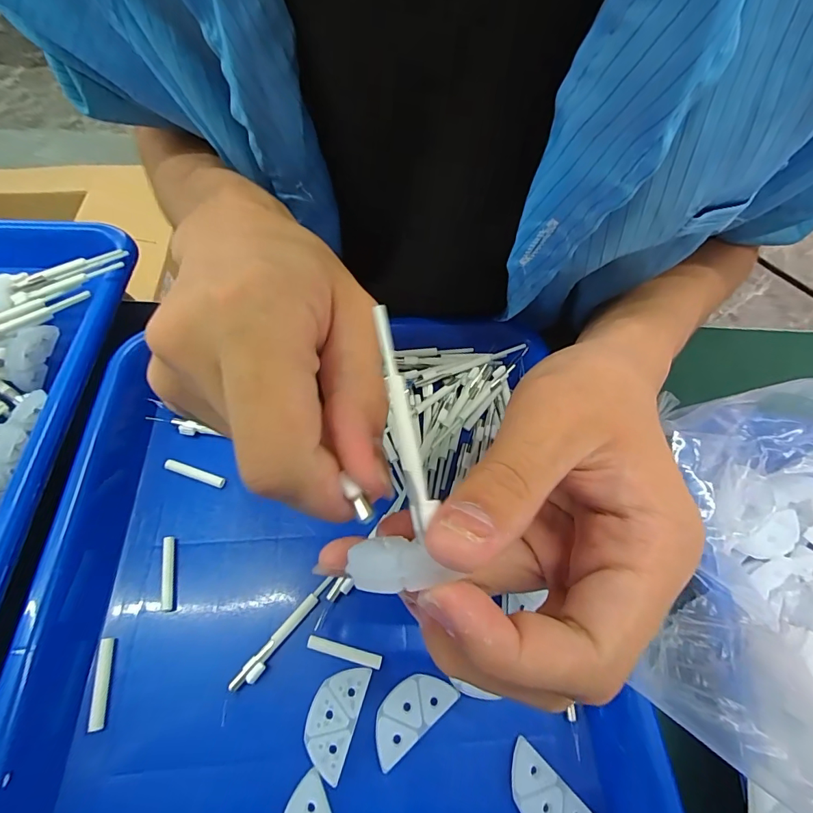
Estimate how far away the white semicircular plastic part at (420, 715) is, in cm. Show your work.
Edge pixels: (456, 689), (380, 769)
Actual size ≈ 4.6 cm
Size in pixels = √((456 − 380)² + (769 − 689)²) = 110 px
Focal length ≈ 430 px
Depth = focal length × actual size ÷ size in pixels = 430 × 4.6 ÷ 110 = 18.0 cm
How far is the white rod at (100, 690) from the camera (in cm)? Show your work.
Edge pixels: (107, 637), (95, 732)
Actual size ≈ 4.1 cm
Size in pixels = √((107 − 95)² + (732 − 637)²) = 96 px
Depth = focal length × actual size ÷ size in pixels = 430 × 4.1 ÷ 96 = 18.4 cm
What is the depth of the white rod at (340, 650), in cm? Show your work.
Edge pixels: (307, 641), (381, 664)
Actual size ≈ 3.4 cm
Size in pixels = √((381 − 307)² + (664 − 641)²) = 77 px
Depth = focal length × actual size ÷ size in pixels = 430 × 3.4 ÷ 77 = 19.0 cm
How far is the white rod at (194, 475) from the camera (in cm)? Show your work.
Edge pixels: (164, 462), (225, 485)
Actual size ≈ 3.5 cm
Size in pixels = √((225 − 164)² + (485 − 462)²) = 65 px
Depth = focal length × actual size ÷ size in pixels = 430 × 3.5 ÷ 65 = 23.2 cm
